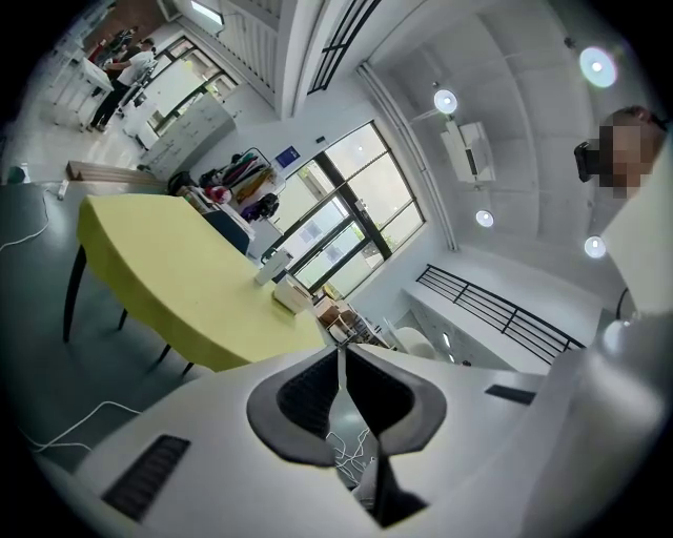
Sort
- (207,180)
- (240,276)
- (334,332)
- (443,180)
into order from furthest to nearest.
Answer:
(443,180)
(334,332)
(207,180)
(240,276)

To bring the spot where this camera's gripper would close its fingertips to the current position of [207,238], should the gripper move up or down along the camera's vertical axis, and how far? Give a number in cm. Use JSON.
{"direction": "up", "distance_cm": 20.5}

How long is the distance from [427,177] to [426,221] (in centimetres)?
157.9

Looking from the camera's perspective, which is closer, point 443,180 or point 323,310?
point 323,310

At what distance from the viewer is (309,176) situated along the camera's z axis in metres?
3.55

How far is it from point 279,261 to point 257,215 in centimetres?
261.4

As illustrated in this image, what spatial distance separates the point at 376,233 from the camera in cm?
462.3

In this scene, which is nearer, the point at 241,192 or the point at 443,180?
the point at 241,192

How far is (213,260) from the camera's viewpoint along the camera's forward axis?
2.017 feet

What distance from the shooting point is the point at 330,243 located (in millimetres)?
4278

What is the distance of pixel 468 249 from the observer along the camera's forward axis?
4.73m

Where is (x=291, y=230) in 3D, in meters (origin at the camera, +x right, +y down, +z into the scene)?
(-1.161, -0.913, 3.812)

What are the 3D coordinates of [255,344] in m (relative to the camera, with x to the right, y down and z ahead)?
(-0.286, 0.263, 0.478)

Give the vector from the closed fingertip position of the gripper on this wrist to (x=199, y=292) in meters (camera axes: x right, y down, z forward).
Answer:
(-0.459, 0.029, 0.307)

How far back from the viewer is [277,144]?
2.79 m

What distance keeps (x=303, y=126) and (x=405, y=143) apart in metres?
2.73

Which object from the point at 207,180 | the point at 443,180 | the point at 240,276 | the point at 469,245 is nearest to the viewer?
the point at 240,276

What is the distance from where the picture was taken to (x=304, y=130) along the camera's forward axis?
112.74 inches

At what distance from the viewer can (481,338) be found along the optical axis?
2800 mm

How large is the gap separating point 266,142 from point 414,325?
312.89 inches

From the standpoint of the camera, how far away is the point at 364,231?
4510 millimetres

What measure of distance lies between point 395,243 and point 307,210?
2988mm

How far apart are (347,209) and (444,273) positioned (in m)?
3.79

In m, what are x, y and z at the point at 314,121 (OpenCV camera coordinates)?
(-0.539, -3.324, 2.848)

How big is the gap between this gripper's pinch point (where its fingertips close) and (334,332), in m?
3.74

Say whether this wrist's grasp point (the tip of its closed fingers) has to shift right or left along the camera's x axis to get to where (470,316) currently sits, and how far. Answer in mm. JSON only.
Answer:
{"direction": "right", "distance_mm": 3378}

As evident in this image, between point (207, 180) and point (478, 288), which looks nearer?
point (207, 180)
